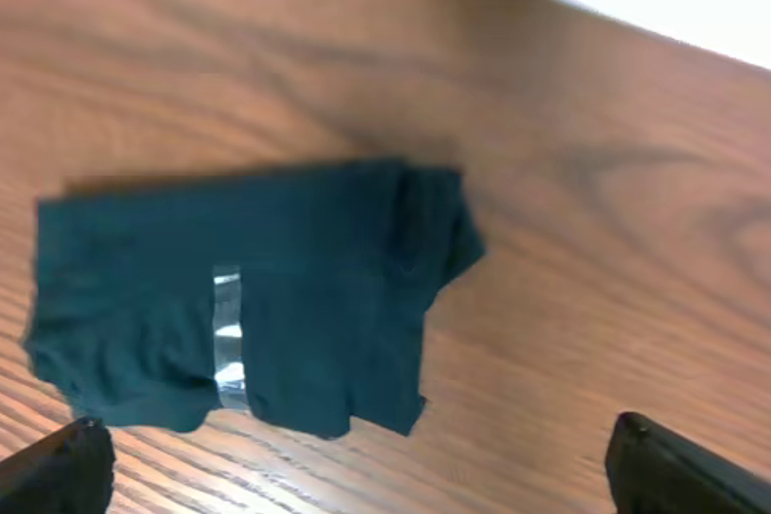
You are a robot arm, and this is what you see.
What about the dark green garment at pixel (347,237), within 100 millimetres of the jaw tips?
no

